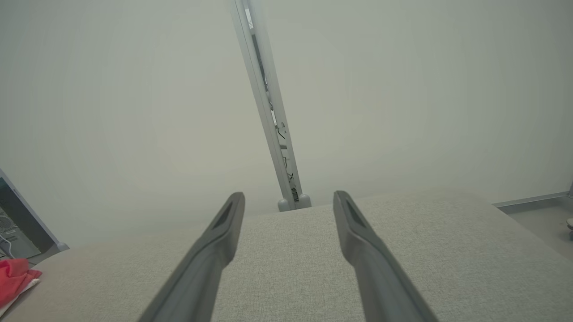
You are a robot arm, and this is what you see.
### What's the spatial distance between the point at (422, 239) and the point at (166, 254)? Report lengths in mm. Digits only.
451

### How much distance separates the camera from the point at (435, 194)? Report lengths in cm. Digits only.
43.1

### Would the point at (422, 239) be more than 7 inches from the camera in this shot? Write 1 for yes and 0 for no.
1

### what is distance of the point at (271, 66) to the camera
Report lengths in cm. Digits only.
60.0

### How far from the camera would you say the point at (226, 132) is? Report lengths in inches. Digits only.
26.6

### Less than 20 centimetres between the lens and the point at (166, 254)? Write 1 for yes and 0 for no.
0

